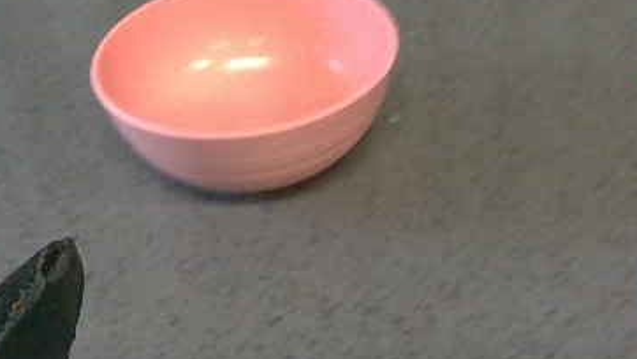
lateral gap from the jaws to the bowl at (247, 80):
left 3.1 cm
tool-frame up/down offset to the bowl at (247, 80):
down 11.3 cm
